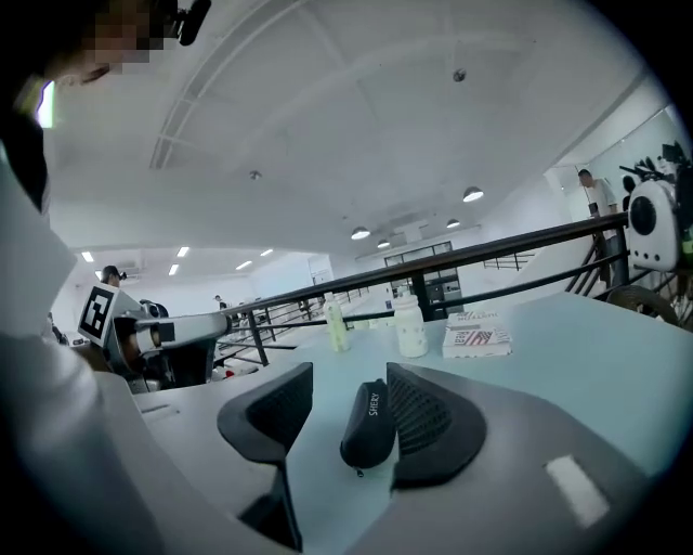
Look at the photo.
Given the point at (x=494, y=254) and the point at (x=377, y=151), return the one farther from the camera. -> The point at (x=377, y=151)
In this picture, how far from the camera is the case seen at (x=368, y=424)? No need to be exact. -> 18 cm
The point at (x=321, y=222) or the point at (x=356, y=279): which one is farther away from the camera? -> The point at (x=321, y=222)
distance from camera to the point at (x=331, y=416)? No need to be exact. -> 26 cm
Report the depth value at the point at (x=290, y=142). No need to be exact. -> 217 cm
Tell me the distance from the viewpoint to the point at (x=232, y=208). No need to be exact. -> 258 cm
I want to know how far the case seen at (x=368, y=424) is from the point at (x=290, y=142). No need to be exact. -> 337 cm
